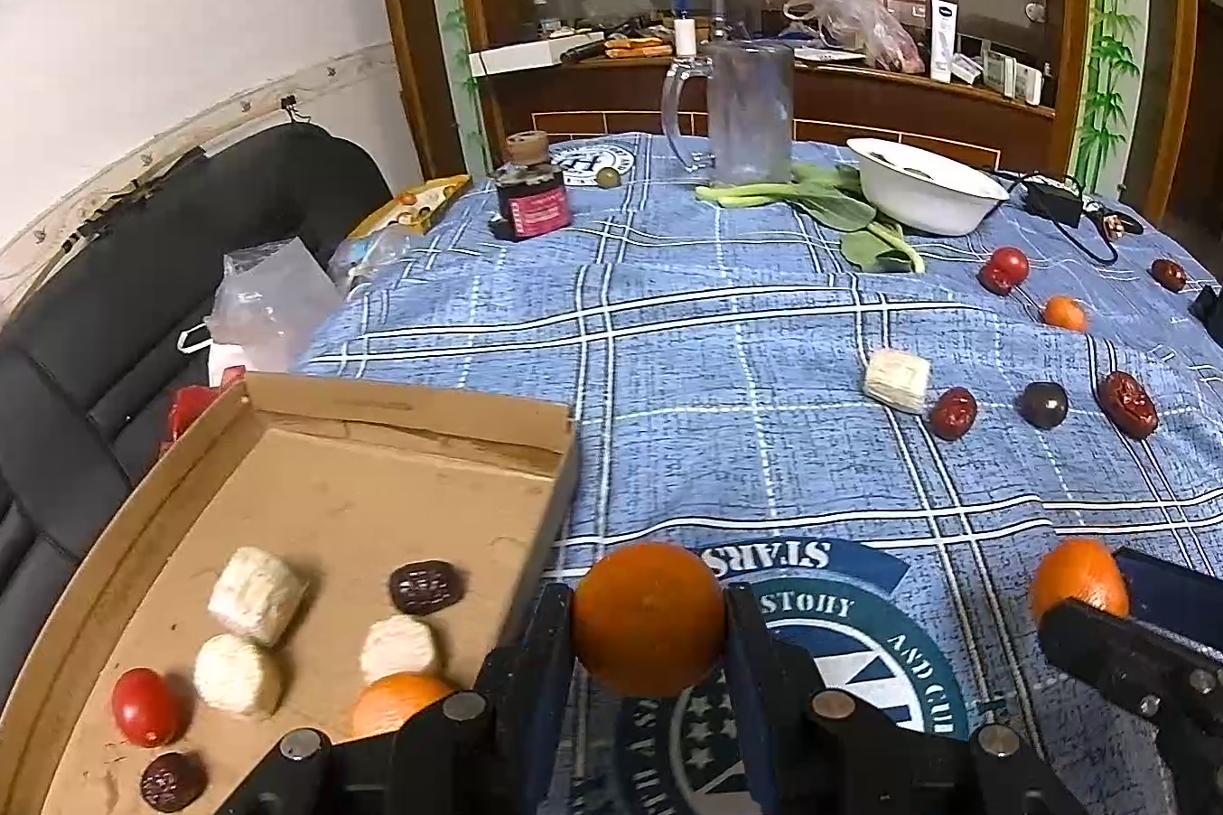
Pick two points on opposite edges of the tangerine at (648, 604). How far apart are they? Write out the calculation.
True size ≈ 3.3 cm
Opposite edges: (648, 542), (648, 697)
Size in pixels = 697 - 542 = 155 px
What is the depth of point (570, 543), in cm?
21.9
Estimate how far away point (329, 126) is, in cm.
111.5
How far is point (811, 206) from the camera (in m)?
0.437
